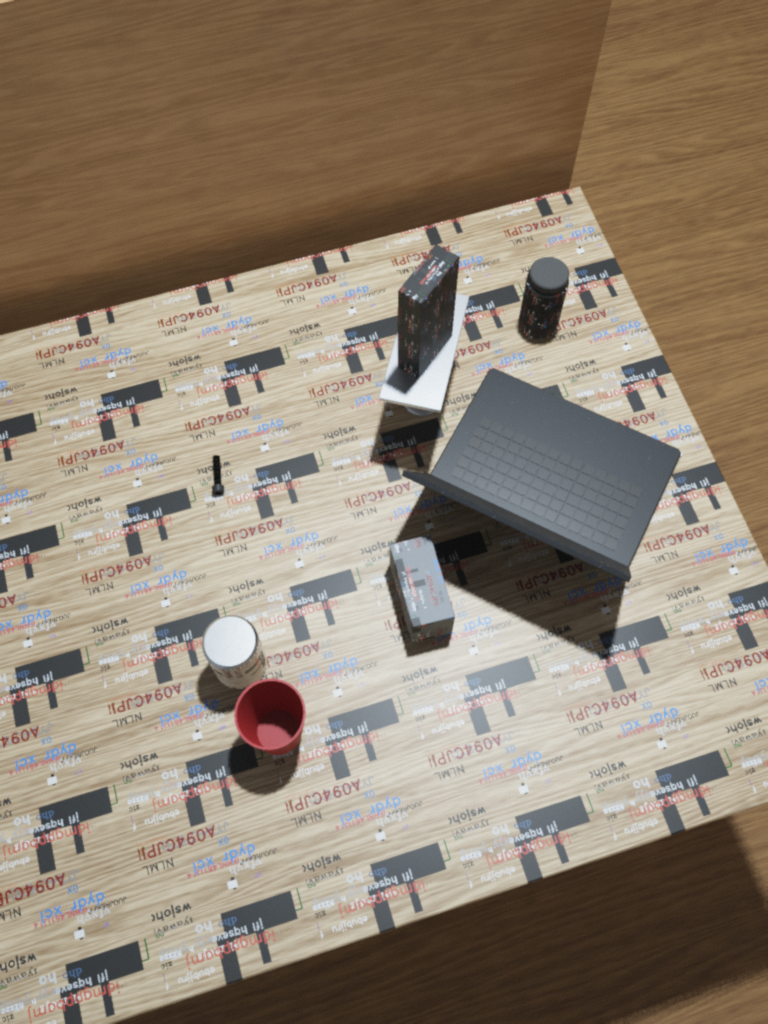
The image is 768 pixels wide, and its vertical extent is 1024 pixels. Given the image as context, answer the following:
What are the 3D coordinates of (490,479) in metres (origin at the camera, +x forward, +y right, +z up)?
(1.529, 0.159, 0.049)

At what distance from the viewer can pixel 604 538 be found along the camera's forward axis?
1.49 metres

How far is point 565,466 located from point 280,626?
0.48 m

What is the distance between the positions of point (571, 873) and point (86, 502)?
3.810 ft

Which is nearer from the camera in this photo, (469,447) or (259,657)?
(259,657)

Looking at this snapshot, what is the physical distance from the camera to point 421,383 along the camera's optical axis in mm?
1432

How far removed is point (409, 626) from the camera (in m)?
1.42

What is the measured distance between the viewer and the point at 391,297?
1676mm

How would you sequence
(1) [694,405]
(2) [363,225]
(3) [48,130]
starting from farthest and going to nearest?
(1) [694,405], (2) [363,225], (3) [48,130]

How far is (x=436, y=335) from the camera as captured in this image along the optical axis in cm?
139.4

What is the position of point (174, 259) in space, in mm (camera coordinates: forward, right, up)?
(1693, -346, 417)

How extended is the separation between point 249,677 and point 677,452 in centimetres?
71.7

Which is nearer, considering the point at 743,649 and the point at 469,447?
the point at 743,649

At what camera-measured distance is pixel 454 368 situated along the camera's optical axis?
1.62m

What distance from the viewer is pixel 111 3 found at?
4.090 ft

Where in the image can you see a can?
(234, 651)

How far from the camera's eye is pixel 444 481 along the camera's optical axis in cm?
149.8

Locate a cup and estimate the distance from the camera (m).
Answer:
(270, 716), 1.397 m

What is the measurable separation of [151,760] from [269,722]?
0.17 metres
